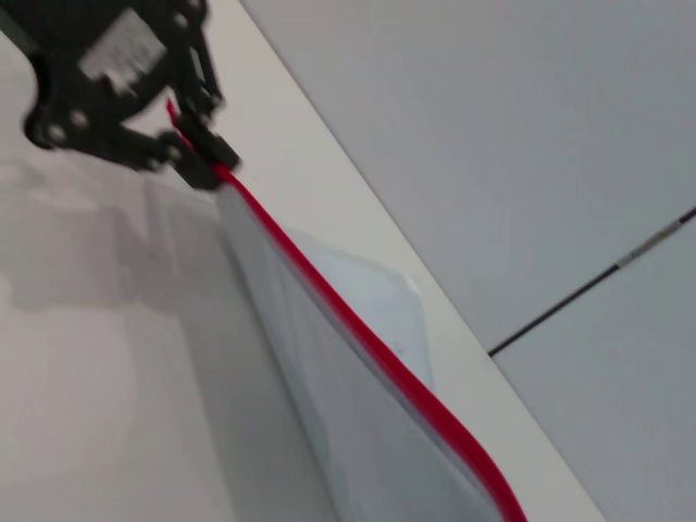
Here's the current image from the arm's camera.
[request] How much extra distance from the camera does pixel [164, 265] have compared with pixel [34, 340]?
[reply] ~6.3 centimeters
[request] In this image, is pixel [208, 383] over 68 centimeters away from the camera? (Y/N)
[reply] N
[request] How far apart, point to point, are pixel [353, 123] and pixel [529, 193]?
[reply] ~15.3 centimeters
[request] At what distance from the camera does pixel [353, 123] appear?
[reply] ~50.7 centimeters
[request] what depth is pixel [529, 193] at
[reply] ~42.3 centimeters
[request] Is the gap between the camera and pixel [660, 384] smaller than 94 centimeters? (Y/N)
[reply] Y
[request] please estimate depth for pixel [610, 331]
[reply] ~41.2 centimeters
